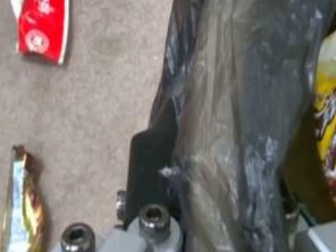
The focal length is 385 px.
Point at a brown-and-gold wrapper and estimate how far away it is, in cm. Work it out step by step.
Pixel: (24, 208)
Opposite edges: (7, 209), (45, 211)
Apparent size = √((45 - 7)² + (211 - 209)²) = 38 px
True size ≈ 5.7 cm
Depth = focal length × true size / apparent size = 385 × 5.7 / 38 = 57.8 cm
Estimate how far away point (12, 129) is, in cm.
66.6
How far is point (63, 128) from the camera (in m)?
0.648
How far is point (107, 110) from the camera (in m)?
0.650
